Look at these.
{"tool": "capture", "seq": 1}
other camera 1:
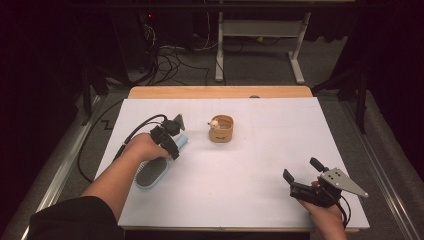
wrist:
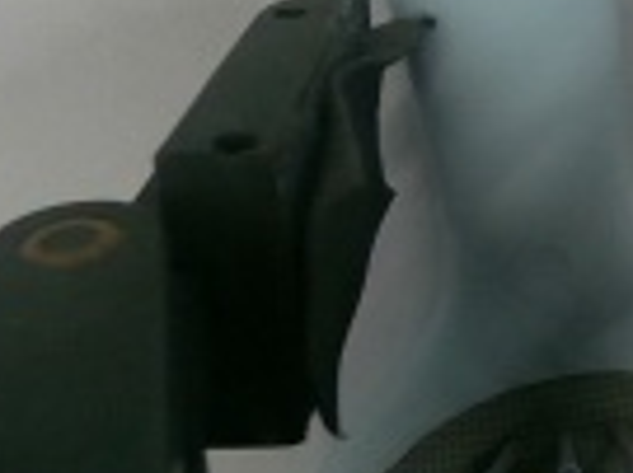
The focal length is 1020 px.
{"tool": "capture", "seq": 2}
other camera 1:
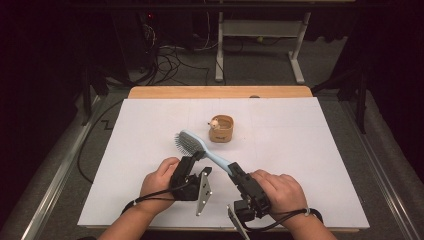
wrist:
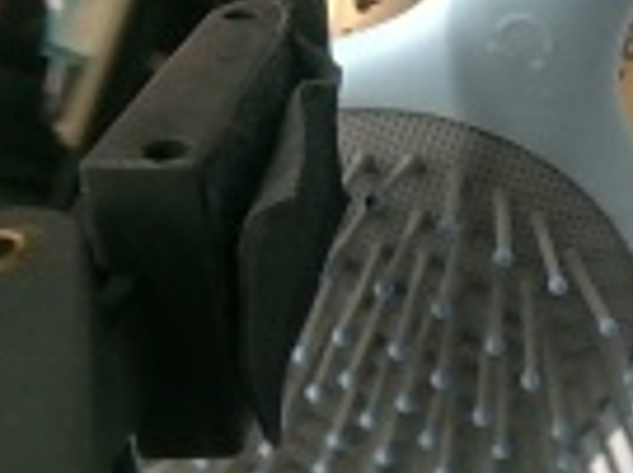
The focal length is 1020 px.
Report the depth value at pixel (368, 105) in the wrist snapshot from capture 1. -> About 9.4 centimeters
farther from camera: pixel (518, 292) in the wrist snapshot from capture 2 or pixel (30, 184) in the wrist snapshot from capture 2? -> Pixel (30, 184) in the wrist snapshot from capture 2
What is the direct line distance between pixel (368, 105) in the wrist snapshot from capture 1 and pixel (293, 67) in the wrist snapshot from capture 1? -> About 1.0 centimeters
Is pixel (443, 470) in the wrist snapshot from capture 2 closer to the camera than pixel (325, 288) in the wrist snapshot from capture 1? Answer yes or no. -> No
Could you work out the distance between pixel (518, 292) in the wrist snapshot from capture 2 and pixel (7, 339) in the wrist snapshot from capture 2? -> About 5.1 centimeters
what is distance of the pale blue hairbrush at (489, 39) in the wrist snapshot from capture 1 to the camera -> About 9.4 centimeters
